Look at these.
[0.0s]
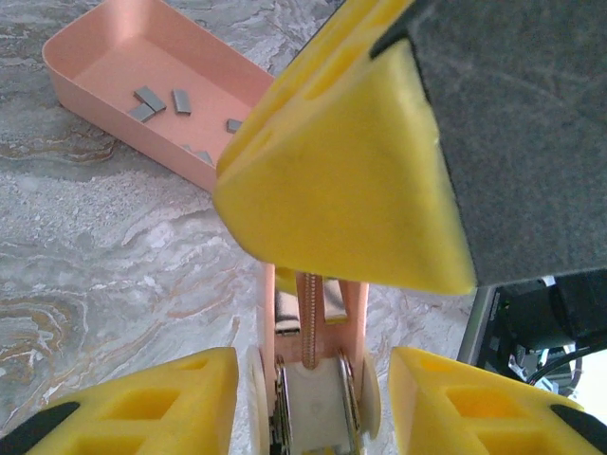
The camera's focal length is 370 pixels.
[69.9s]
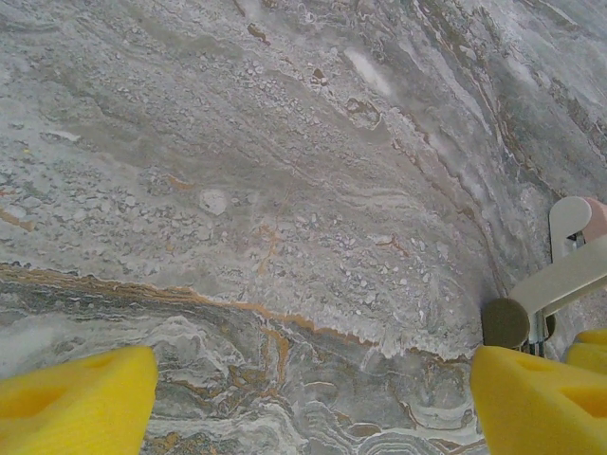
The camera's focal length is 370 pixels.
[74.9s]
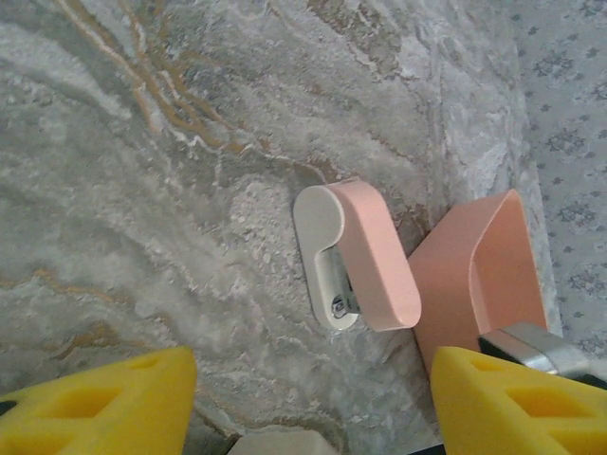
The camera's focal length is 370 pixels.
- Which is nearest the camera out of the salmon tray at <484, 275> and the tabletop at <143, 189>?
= tabletop
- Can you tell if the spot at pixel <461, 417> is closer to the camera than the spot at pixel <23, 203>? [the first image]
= Yes
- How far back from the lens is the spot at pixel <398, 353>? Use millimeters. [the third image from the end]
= 84
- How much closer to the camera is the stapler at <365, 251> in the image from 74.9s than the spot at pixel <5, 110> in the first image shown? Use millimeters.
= 127
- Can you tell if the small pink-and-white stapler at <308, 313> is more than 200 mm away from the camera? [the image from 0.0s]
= No
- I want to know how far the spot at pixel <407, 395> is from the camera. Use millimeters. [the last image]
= 219
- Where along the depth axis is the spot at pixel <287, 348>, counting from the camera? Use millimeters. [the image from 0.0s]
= 81
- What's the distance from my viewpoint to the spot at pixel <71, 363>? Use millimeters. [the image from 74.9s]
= 97
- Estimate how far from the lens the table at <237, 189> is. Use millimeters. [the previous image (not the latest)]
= 150
